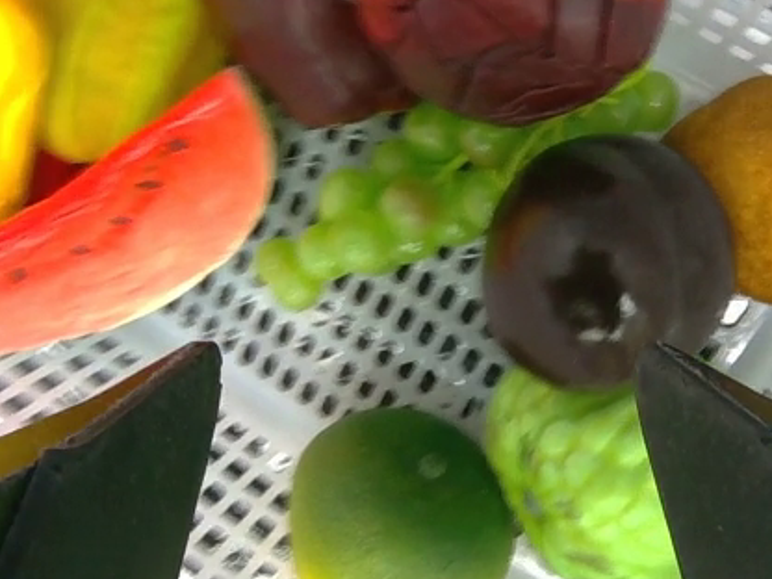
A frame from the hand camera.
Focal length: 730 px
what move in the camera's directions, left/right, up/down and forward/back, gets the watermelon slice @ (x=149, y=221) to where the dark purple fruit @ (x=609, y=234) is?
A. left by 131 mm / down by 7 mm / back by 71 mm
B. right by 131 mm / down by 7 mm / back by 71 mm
B
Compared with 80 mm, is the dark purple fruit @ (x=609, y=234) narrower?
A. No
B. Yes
B
